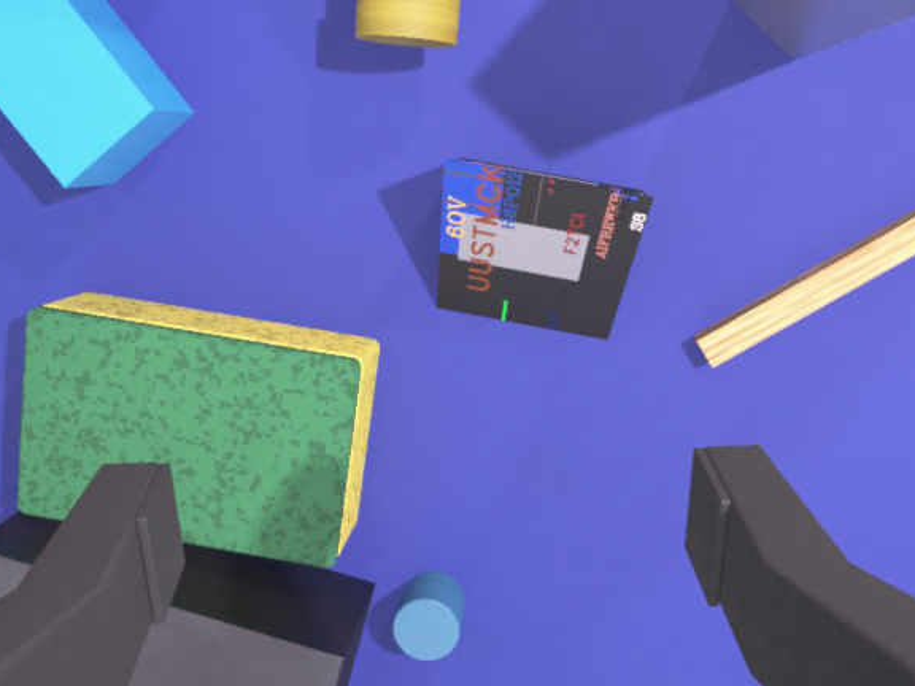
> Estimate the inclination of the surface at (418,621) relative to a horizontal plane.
~0 deg.
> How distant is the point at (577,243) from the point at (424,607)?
~13.3 cm.
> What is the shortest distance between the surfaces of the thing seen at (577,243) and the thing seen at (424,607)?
~9.4 cm.
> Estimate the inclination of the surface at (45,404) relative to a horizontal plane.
~0 deg.
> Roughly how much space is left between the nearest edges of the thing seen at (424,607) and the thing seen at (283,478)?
~2.9 cm.
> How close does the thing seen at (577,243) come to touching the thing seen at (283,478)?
~2.3 cm.
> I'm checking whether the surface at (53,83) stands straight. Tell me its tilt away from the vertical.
~90 deg.
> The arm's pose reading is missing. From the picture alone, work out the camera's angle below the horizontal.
~78 deg.
